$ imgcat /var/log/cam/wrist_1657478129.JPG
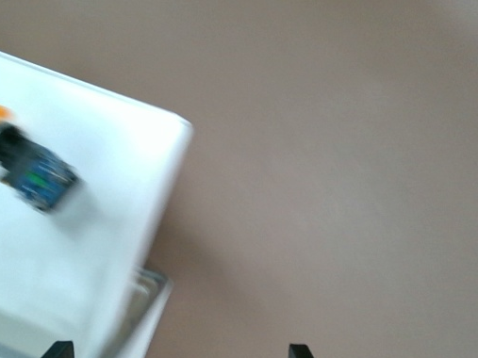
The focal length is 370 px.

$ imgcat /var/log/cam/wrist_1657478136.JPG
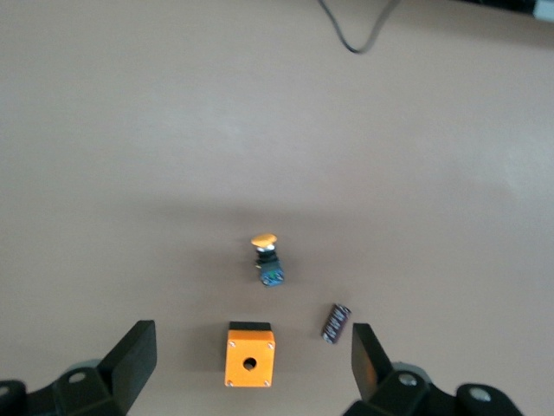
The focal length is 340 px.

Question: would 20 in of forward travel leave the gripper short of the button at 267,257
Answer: No

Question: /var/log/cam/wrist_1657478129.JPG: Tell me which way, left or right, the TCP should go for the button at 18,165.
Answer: Left

